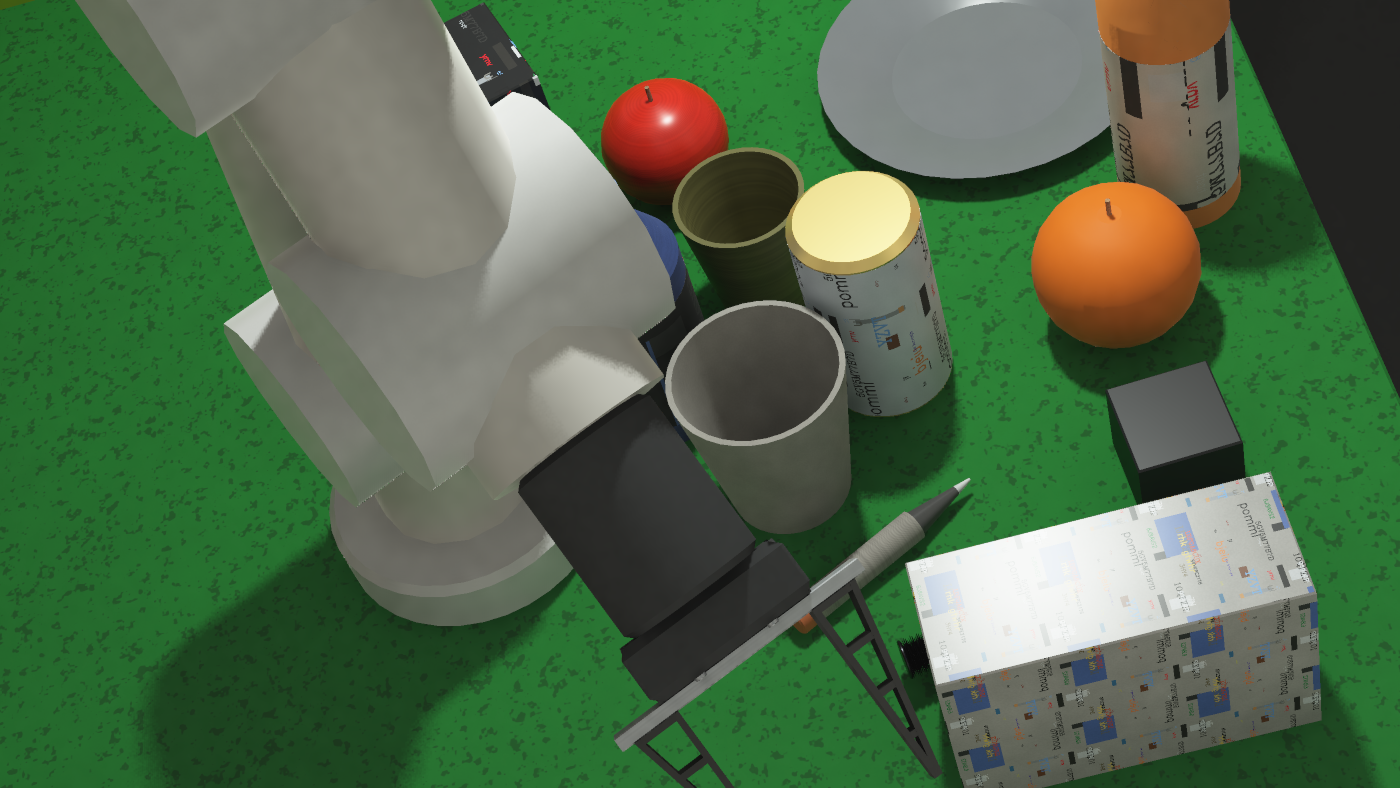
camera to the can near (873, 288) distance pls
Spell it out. One hundred fourteen centimetres
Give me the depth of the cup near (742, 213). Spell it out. One hundred twenty-eight centimetres
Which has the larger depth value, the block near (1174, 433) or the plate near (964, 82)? The plate
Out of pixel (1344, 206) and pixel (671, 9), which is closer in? Pixel (671, 9)
